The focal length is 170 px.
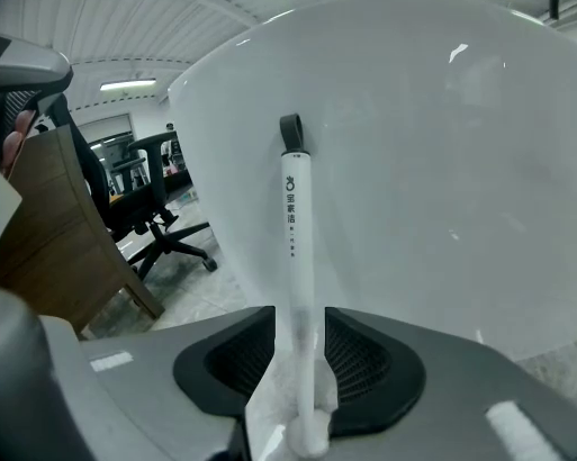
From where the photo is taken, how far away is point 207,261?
2.356ft

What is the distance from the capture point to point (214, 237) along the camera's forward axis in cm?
103.0

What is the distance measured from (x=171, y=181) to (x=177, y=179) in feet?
0.09

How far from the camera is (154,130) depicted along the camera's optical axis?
3436 millimetres

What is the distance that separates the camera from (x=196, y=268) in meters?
0.78

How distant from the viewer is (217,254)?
85.1cm

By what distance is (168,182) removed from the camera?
612 mm

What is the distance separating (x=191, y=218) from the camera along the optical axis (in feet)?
4.95

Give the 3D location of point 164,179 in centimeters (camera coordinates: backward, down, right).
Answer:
(-60.2, -20.5, -51.7)

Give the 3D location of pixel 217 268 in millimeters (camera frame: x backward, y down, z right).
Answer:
(-746, 175, -326)

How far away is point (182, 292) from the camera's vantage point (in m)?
0.65

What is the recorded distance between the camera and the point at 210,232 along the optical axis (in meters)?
1.10

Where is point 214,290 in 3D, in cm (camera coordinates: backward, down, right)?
(-63.1, 24.0, -29.5)
